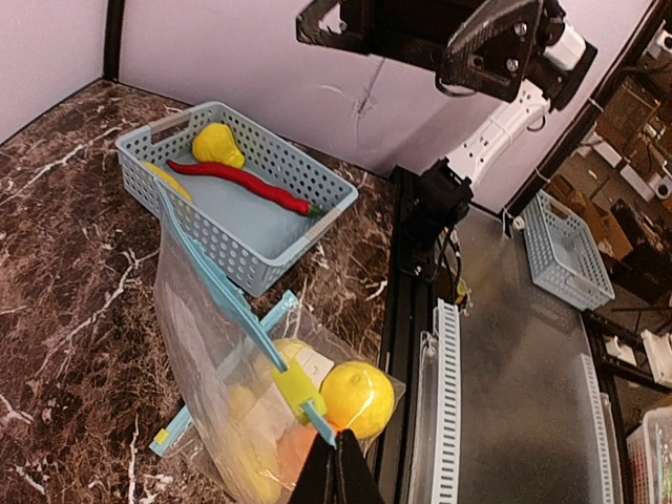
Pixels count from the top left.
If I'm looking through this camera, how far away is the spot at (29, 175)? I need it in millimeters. 417 millimeters
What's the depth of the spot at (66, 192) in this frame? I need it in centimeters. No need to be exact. 43 centimeters
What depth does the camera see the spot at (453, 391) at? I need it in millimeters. 442 millimeters
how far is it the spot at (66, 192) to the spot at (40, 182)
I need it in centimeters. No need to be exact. 6 centimeters
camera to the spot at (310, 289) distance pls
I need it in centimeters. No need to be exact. 48 centimeters
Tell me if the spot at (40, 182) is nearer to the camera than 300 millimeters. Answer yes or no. no
